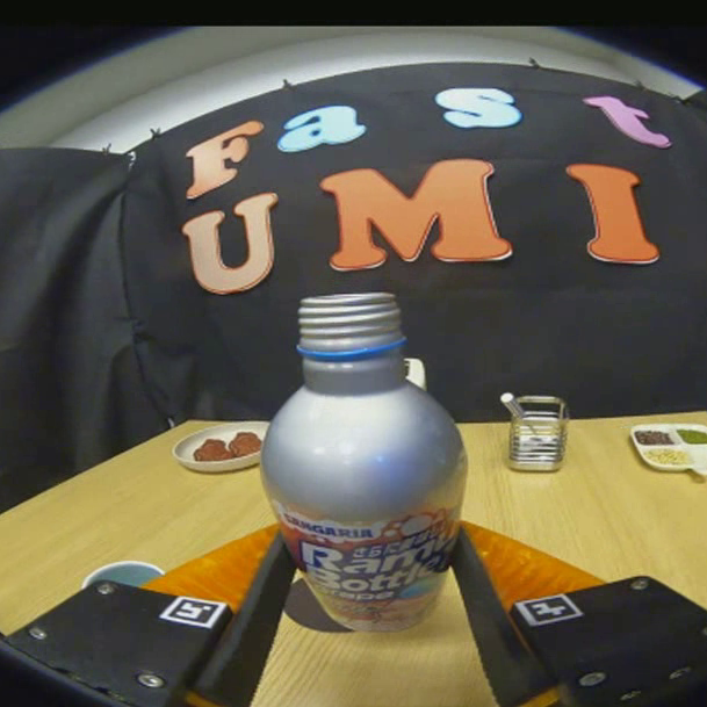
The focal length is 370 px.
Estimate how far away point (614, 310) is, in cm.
62.1
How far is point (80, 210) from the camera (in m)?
0.724
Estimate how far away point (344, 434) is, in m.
0.098
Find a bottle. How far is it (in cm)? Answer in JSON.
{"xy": [365, 475], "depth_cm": 9.4}
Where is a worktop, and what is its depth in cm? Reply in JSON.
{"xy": [655, 520], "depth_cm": 29.2}
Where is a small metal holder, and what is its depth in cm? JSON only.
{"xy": [536, 433], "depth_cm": 47.7}
